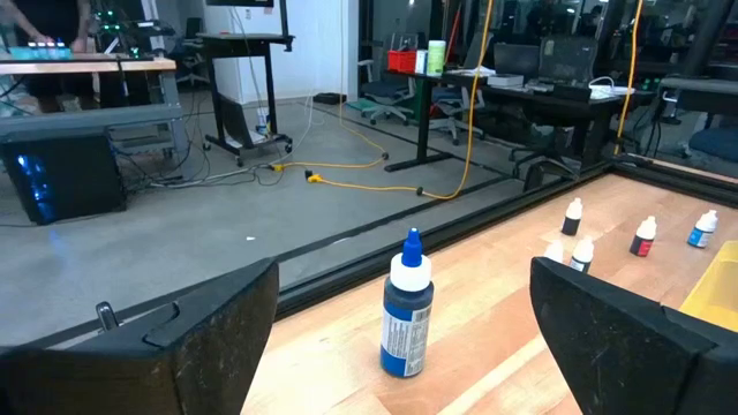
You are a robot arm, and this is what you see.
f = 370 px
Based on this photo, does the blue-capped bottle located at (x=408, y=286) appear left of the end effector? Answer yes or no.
No.

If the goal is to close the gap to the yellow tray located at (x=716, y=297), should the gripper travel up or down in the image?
Down.

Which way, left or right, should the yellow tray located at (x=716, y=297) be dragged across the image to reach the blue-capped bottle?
Left.

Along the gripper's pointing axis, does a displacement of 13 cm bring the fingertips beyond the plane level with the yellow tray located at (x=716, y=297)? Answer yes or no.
No.

